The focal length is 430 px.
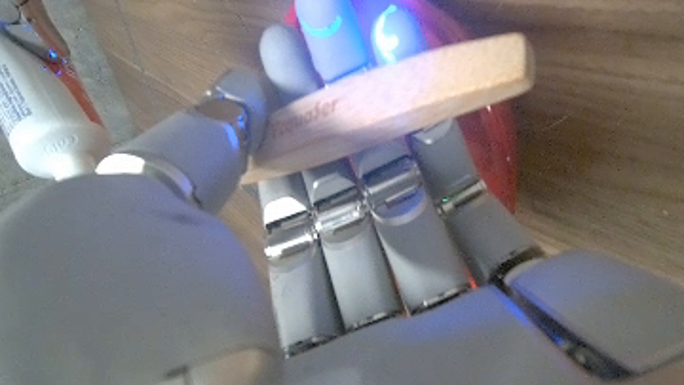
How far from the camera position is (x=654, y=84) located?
15.6 cm

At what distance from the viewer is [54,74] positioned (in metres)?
0.203

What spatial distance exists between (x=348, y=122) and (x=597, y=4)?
0.384 ft

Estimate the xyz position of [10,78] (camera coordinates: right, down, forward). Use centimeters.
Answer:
(-14.1, -4.4, 19.3)

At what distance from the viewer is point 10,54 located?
19.8 cm

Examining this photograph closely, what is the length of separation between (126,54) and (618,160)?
0.762 meters

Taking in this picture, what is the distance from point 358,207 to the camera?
0.115m

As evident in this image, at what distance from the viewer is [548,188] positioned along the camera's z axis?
20.8 centimetres

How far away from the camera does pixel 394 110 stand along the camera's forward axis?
0.114m

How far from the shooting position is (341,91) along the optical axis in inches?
4.63

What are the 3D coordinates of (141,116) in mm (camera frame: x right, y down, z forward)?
(-385, -132, 855)

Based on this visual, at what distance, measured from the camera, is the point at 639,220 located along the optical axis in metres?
0.179

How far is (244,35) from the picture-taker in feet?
1.291

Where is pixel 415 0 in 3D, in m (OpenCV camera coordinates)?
(0.028, -0.065, 0.163)

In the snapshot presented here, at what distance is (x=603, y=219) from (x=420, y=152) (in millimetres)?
125
